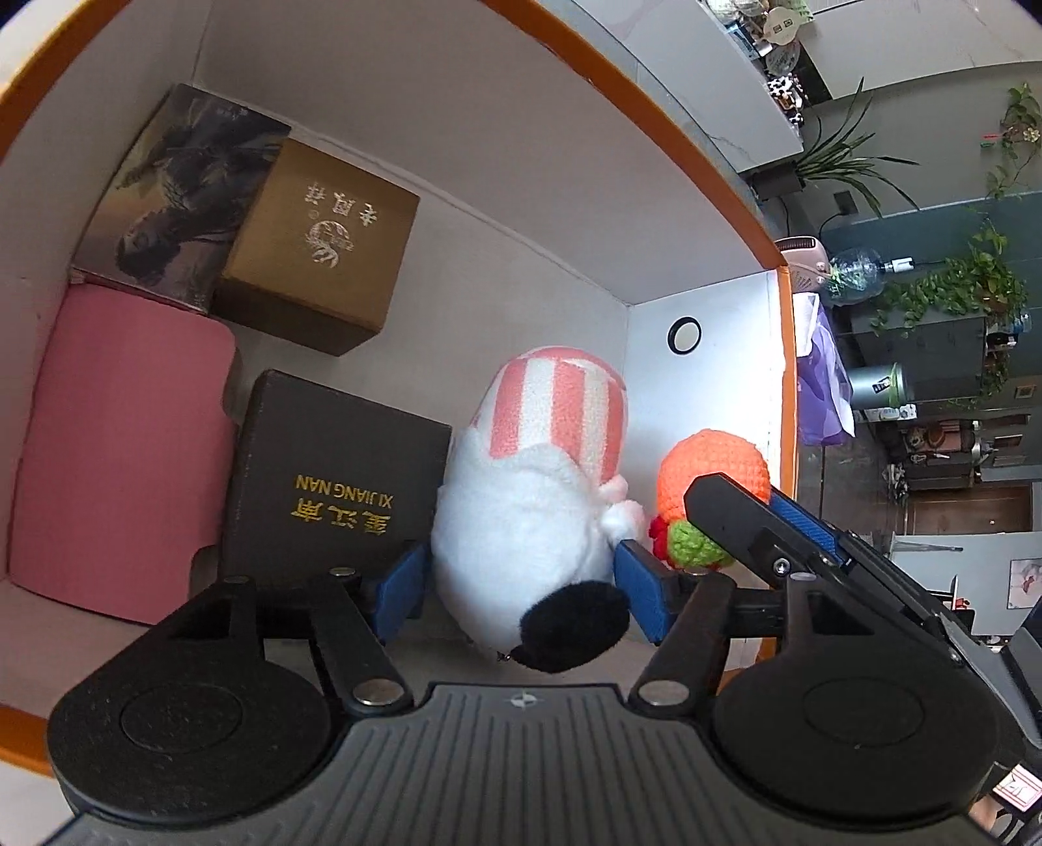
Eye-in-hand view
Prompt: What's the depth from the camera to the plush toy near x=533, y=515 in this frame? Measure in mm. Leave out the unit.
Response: 130

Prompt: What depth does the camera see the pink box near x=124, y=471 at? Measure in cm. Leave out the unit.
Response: 10.1

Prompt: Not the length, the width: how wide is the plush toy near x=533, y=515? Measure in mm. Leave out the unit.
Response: 63

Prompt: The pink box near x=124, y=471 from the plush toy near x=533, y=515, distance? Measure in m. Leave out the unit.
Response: 0.117

